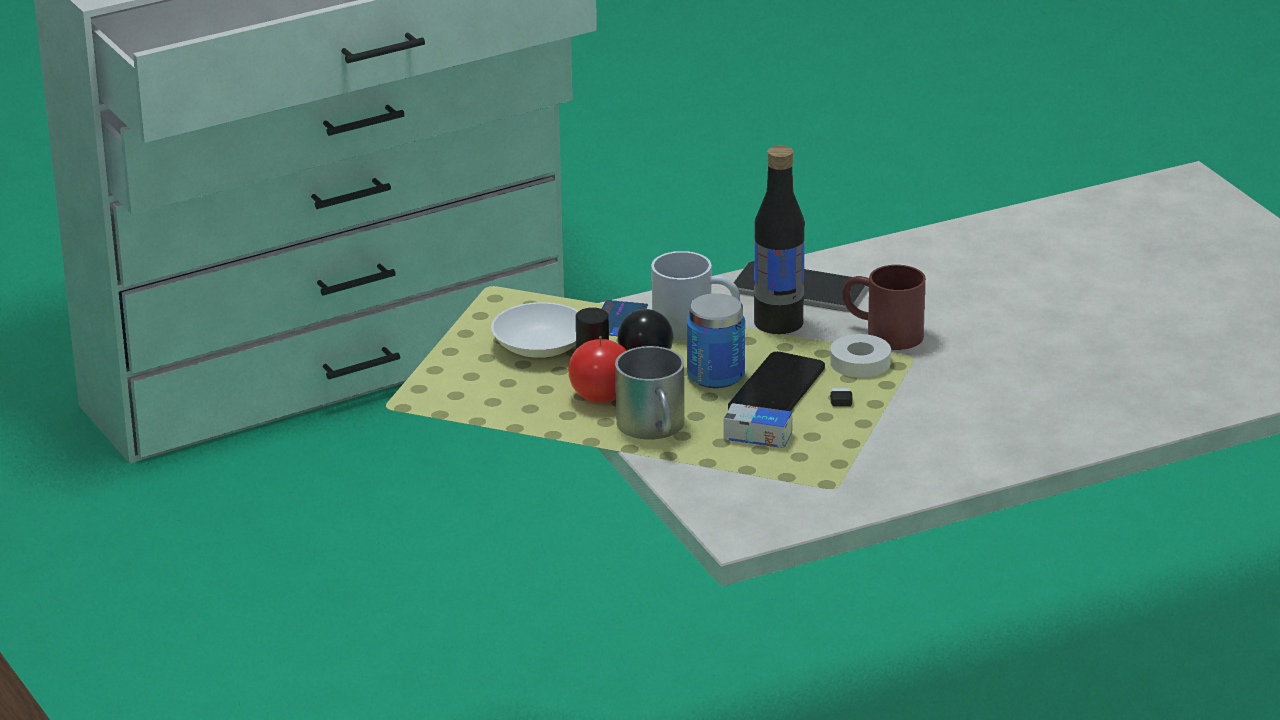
Query: Tell me if the bottle at (779, 250) is nearer to the camera than 8 metres.
Options: Yes | No
Result: Yes
Query: At what distance from the camera does the plug at (841, 397) appear?
Options: 1.28 metres | 2.24 metres | 3.90 metres
Result: 3.90 metres
Query: What's farther from the viewpoint: the ball at (645, 330) or point (822, 244)?
Options: point (822, 244) | the ball at (645, 330)
Result: point (822, 244)
